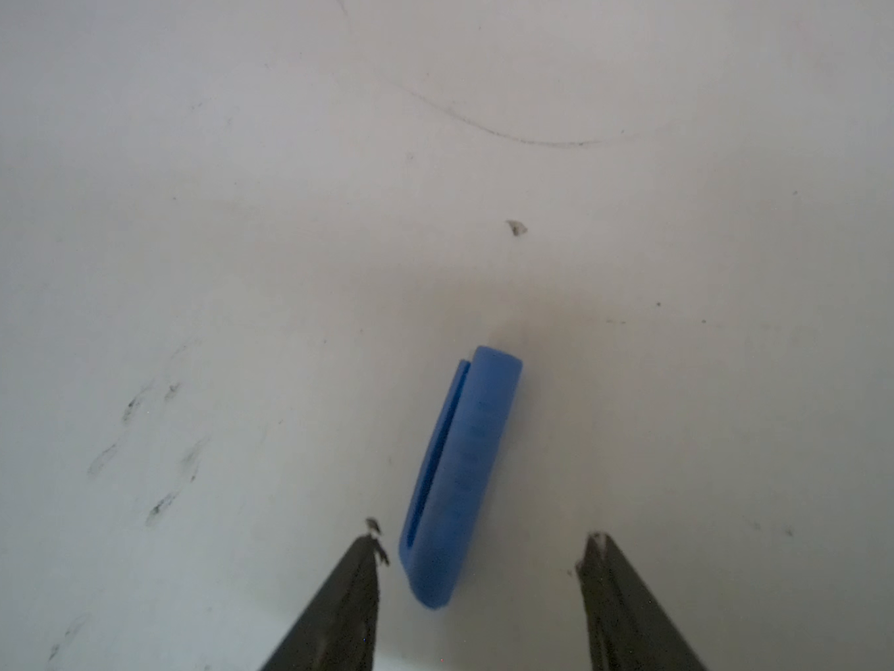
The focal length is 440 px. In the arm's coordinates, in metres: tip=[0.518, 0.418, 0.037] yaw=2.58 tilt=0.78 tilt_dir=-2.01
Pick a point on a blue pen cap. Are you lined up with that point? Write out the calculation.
Blue pen cap: at (463, 448)
Where the gripper would land if lowered vertically: (485, 543)
Error right in the image ≈ -0.004 m
Error up in the image ≈ 0.021 m
Image right, in the arm's axes = (cos(yaw), sin(yaw)) = (cos(2.58), sin(2.58)) = (-0.846, 0.533)
Image up, in the arm's axes = (-sin(yaw), cos(yaw)) = (-0.533, -0.846)
Move = error right × image right + error up × image up = -0.004 × (-0.846, 0.533) + 0.021 × (-0.533, -0.846) = (-0.008, -0.020) m
Target = tip + move = (0.518, 0.418) + (-0.008, -0.020) = (0.510, 0.398) m
Distance to move = √((-0.008)² + (-0.020)²) = 0.022 m
Lined up (within 0.02 m)? 0.022 ≥ 0.02, so no
